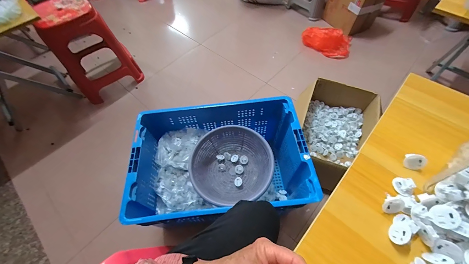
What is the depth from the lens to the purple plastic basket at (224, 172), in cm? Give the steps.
Opposite edges: (188, 165), (274, 165)
Actual span across the view ≈ 32.6 cm
Span in pixels = 274 − 188 = 86 px
Focal length ≈ 200 px
Distance = focal length × actual span ÷ span in pixels = 200 × 32.6 ÷ 86 = 75.8 cm
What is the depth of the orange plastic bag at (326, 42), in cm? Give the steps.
Opposite edges: (301, 39), (350, 45)
Actual span across the view ≈ 33.0 cm
Span in pixels = √((350 − 301)² + (45 − 39)²) = 49 px
Distance = focal length × actual span ÷ span in pixels = 200 × 33.0 ÷ 49 = 134.7 cm
